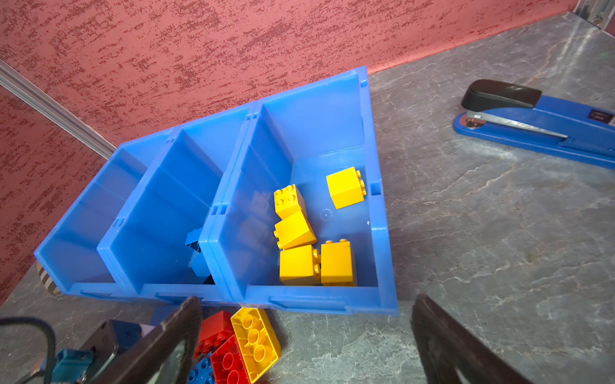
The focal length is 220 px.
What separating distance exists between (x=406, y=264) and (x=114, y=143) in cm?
91.6

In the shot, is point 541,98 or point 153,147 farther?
point 153,147

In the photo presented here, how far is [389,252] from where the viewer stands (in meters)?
0.146

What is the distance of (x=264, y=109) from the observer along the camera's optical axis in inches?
11.81

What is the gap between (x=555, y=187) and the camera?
0.220m

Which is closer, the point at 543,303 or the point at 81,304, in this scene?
the point at 543,303

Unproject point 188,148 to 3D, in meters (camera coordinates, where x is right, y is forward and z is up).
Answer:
(-0.186, 0.349, 0.060)

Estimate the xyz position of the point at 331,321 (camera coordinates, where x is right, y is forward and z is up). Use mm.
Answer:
(29, 225, -130)

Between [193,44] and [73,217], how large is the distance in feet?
1.217

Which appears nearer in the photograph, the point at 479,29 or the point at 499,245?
the point at 499,245

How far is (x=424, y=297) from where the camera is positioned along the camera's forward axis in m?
0.090

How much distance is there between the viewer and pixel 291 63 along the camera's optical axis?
18.54 inches

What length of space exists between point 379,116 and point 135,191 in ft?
1.248

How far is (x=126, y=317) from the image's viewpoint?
1.057 feet

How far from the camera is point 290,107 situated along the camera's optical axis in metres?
0.298

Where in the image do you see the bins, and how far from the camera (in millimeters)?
(313, 301), 182 millimeters

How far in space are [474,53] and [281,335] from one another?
1.642ft

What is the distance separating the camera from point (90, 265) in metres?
0.328
